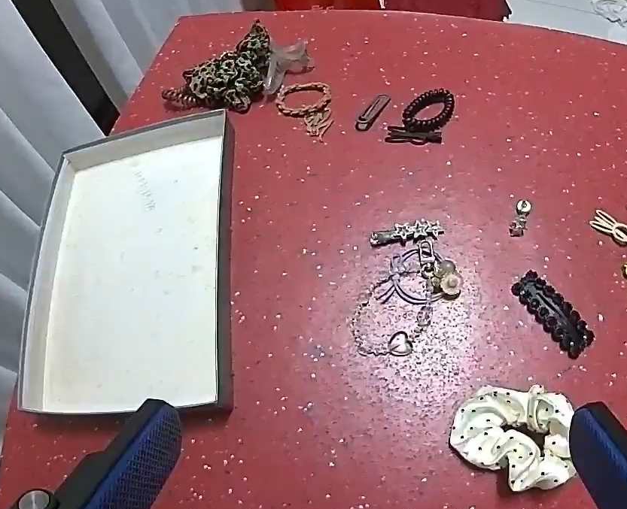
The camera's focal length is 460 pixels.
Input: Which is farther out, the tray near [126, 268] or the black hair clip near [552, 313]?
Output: I think the tray.
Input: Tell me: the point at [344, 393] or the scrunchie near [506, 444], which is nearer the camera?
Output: That would be the scrunchie near [506, 444].
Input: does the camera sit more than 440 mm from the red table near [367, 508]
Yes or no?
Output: No.
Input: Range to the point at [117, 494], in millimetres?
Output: Its depth is about 79 mm.
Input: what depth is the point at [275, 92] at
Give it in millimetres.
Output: Depth: 501 mm.
